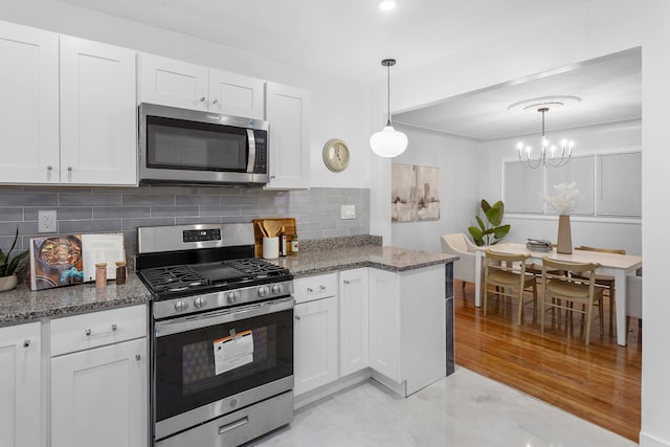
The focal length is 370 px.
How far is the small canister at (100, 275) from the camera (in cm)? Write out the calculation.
Opposite edges: (101, 262), (101, 288)
True span ≈ 12.8 cm
Apparent span = 288 − 262 = 26 px
Distance = focal length × true span / apparent span = 370 × 12.8 / 26 = 182.2 cm
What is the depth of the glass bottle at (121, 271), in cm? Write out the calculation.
Opposite edges: (121, 260), (121, 284)
True span ≈ 12.3 cm
Apparent span = 284 − 260 = 24 px
Distance = focal length × true span / apparent span = 370 × 12.3 / 24 = 189.6 cm
